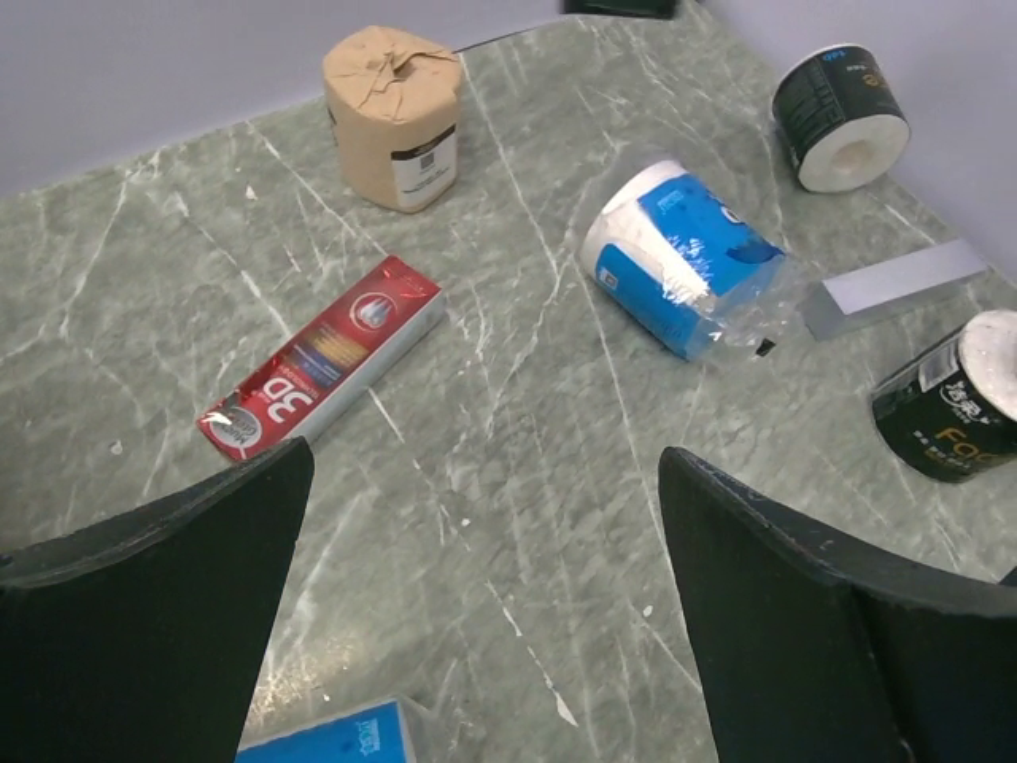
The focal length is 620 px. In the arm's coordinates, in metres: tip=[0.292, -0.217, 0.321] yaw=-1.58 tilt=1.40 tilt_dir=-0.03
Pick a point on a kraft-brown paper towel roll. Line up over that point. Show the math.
Kraft-brown paper towel roll: pixel (393, 83)
Spot straight below the gripper: (443, 636)
Offset right in the picture: about -0.069 m
Offset up in the picture: about 0.380 m
Picture right, in the arm's axes = (cos(yaw), sin(yaw)) = (cos(-1.58), sin(-1.58)) = (-0.009, -1.000)
Picture up, in the arm's axes = (-sin(yaw), cos(yaw)) = (1.000, -0.009)
Move = offset right * picture right + offset up * picture up = -0.069 * (-0.009, -1.000) + 0.380 * (1.000, -0.009) = (0.381, 0.066) m
New position = tip + move = (0.292, -0.217) + (0.381, 0.066) = (0.673, -0.151) m
Distance to move = sqrt(0.381^2 + 0.066^2) = 0.387 m
Lined up to begin with (within 0.02 m)? 0.387 >= 0.02, so no
